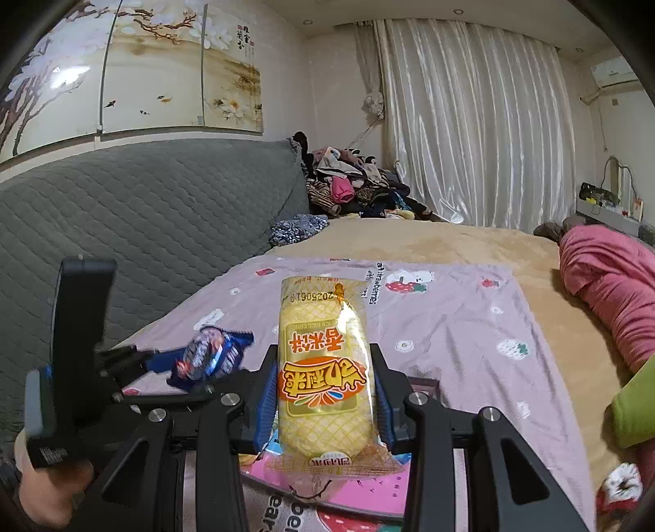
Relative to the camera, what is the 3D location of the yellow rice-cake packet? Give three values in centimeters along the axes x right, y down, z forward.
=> (0.0, 3.8, 9.3)
